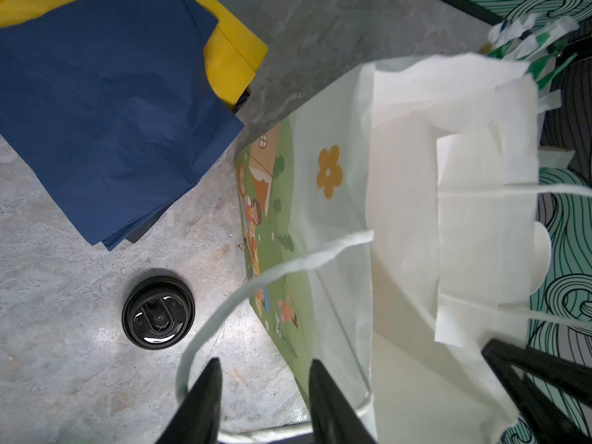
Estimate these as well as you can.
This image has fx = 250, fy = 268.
- If the image is split into two equal columns numbered 0 and 1 from the left, which holds the blue cloth located at (86, 82), column 0 or column 1?
a. column 0
b. column 1
- a
- If the camera had to face the blue cloth located at (86, 82) squarely, which way would it rotate, right or left?
a. right
b. left
- b
